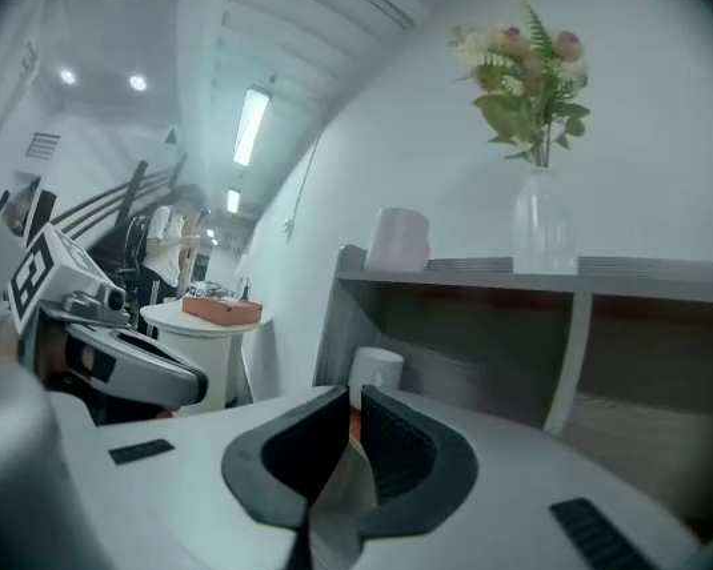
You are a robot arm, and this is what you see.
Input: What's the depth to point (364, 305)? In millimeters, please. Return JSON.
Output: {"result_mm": 375}
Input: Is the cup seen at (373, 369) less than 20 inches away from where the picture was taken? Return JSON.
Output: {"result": true}
